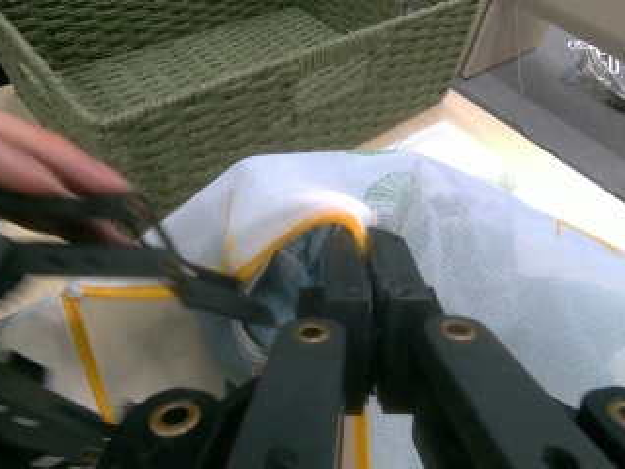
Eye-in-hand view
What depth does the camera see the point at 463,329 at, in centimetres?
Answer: The depth is 7.1 centimetres.
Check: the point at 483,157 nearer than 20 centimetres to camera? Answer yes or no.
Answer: No.
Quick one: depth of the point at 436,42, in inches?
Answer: It's 15.7 inches away.
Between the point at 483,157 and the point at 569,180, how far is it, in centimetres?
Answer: Best guess: 8.9 centimetres.
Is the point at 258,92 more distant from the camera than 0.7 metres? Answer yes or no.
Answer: No.
